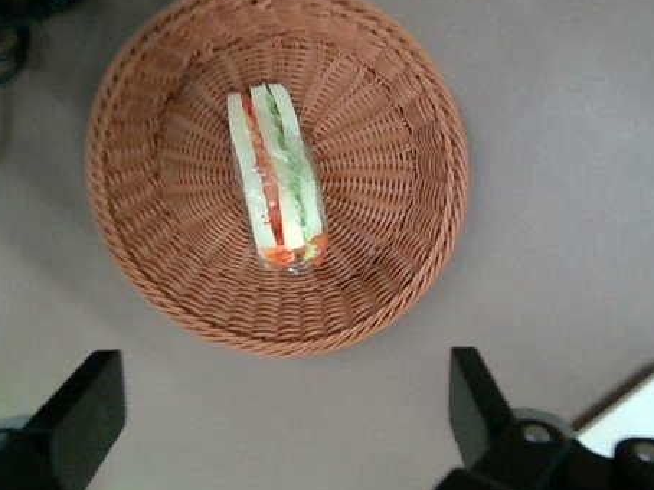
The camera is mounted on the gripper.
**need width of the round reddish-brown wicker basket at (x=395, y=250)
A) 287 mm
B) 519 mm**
A)

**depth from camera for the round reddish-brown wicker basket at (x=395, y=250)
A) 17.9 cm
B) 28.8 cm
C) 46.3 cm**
C)

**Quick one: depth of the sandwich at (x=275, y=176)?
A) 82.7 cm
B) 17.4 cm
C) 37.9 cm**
C)

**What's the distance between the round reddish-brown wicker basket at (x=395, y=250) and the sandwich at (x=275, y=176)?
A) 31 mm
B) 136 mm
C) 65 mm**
B)

